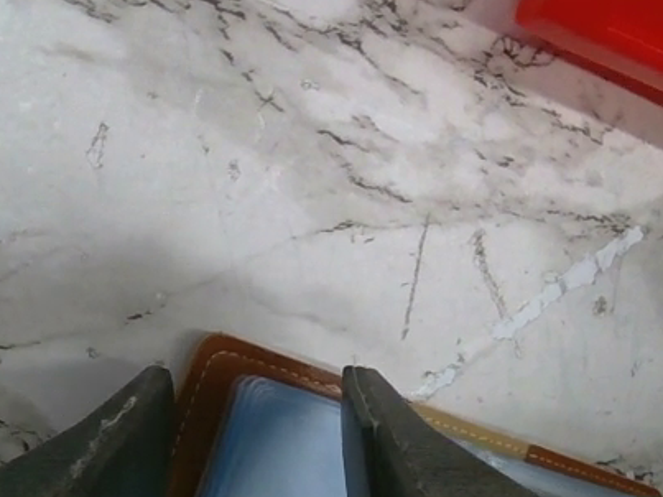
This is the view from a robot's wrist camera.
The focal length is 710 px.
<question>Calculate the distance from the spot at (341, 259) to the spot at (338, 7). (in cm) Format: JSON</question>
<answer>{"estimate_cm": 5.8}</answer>
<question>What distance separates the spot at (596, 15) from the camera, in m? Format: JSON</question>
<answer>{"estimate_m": 0.156}</answer>
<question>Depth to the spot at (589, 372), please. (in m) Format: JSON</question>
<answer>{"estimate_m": 0.210}</answer>
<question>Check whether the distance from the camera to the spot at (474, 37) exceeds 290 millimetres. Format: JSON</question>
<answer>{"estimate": false}</answer>
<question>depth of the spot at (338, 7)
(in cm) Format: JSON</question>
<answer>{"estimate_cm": 16.7}</answer>
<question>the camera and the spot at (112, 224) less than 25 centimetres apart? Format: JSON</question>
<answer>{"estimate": true}</answer>
